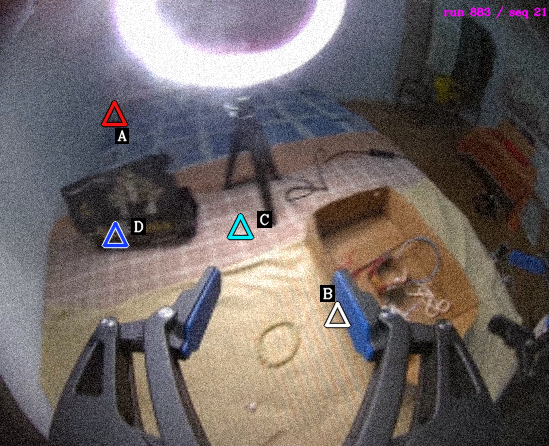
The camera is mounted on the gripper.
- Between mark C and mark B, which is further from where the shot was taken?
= mark C
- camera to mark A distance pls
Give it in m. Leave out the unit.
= 0.695
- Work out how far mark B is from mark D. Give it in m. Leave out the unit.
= 0.367
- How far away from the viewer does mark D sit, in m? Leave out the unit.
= 0.284
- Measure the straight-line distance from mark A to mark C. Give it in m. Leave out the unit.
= 0.930
